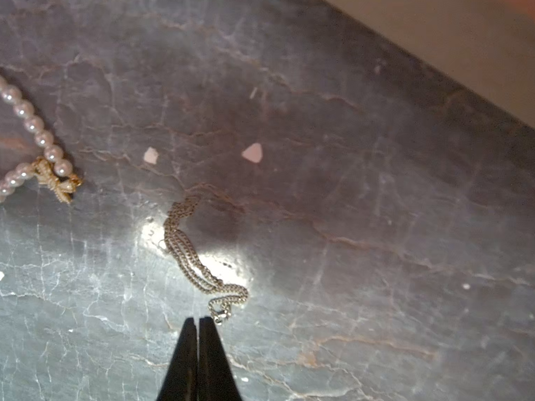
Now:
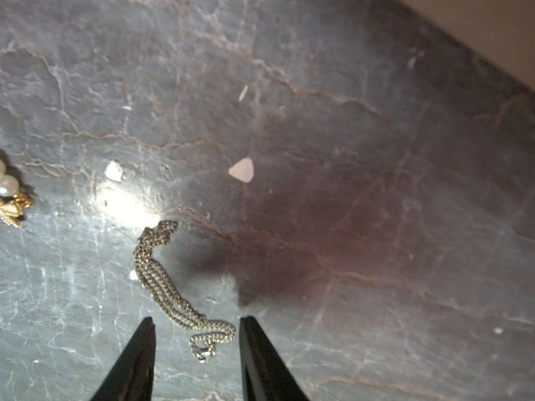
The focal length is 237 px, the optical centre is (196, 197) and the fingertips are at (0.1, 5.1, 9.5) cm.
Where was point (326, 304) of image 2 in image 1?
[323, 266]
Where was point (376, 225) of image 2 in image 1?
[360, 196]
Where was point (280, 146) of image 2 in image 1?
[282, 133]
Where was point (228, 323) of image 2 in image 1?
[241, 286]
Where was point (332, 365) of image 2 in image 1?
[331, 324]
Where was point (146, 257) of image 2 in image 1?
[174, 228]
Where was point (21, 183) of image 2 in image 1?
[74, 166]
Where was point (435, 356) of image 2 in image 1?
[417, 312]
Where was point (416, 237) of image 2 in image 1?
[392, 205]
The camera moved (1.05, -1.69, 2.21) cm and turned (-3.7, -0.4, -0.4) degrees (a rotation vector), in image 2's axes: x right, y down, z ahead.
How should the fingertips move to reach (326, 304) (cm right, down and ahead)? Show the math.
In image 1: (323, 266)
Lens distortion: small
With the camera's turn undone = (323, 266) rotated by (3.7, 0.4, 0.4) degrees = (323, 251)
Shift in y = 251 − 304 = -53 px
Pixels from centre = 251 − 197 = 54 px
Depth = (focal length × move down − pixels from centre × move ahead) ÷ shift = (237 × (-1.69) − 54 × 2.21) ÷ (-53) = (-400.53 − 119.34) ÷ (-53) = -519.87 ÷ (-53) = 9.8 cm
Right of the camera ≈ 5.4 cm
Down from the camera ≈ 4.2 cm
From the fingertips = (right, down, depth) − fingertips = (5.4, 4.2, 9.8) − (0.1, 5.1, 9.5) = (5.3, -0.9, 0.3) cm
Between the fingers? no
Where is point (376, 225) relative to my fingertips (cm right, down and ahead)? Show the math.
In image 1: (360, 196)
Lens distortion: small
With the camera's turn undone = (360, 196) rotated by (3.7, 0.4, 0.4) degrees = (363, 182)
Shift in y = 182 − 225 = -43 px
Pixels from centre = 182 − 197 = -15 px
Depth = (focal length × move down − pixels from centre × move ahead) ÷ shift = (237 × (-1.69) − (-15) × 2.21) ÷ (-43) = (-400.53 − (-33.15)) ÷ (-43) = -367.38 ÷ (-43) = 8.5 cm
Right of the camera = (x − centre x) × depth ÷ focal length = (376 − 196) × 8.5 ÷ 237 = 6.5 cm
Down from the camera = (y − centre y) × depth ÷ focal length = (225 − 197) × 8.5 ÷ 237 = 1.0 cm
From the fingertips = (right, down, depth) − fingertips = (6.5, 1.0, 8.5) − (0.1, 5.1, 9.5) = (6.4, -4.1, -1.0) cm
Between the fingers? no
